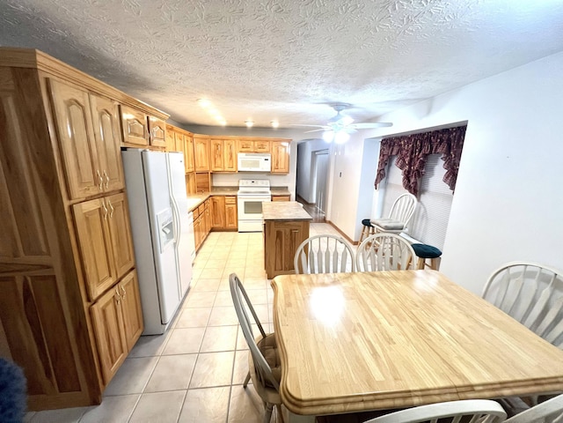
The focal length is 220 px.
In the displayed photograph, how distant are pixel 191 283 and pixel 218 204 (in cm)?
214

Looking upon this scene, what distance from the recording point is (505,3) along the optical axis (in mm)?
938

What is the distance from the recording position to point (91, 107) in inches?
52.8

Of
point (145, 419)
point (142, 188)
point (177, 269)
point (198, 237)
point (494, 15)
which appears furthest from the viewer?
point (198, 237)

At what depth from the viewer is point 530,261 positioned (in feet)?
5.02

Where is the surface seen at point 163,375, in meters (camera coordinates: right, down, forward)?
(-0.87, 1.21, 1.65)

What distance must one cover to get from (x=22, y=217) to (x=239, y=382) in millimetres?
1654

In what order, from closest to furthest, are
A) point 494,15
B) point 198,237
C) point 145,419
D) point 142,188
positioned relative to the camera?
point 494,15, point 145,419, point 142,188, point 198,237

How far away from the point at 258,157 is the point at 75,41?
3.56m

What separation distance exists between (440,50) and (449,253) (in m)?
1.81

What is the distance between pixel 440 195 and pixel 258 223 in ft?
10.6

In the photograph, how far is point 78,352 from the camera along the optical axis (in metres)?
1.34

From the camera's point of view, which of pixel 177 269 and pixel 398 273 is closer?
pixel 398 273

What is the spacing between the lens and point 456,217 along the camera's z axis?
2158 mm

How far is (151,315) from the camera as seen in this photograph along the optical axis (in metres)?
1.99

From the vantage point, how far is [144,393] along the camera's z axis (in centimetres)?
153

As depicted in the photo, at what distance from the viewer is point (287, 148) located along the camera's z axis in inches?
194

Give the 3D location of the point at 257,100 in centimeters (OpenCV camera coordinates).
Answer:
(-28, -129, 261)

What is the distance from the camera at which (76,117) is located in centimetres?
122

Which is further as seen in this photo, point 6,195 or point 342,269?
point 342,269

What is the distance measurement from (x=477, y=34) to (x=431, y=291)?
4.89 feet

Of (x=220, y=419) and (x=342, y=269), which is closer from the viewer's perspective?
(x=220, y=419)

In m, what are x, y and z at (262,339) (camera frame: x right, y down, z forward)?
(-0.12, 0.82, 1.44)
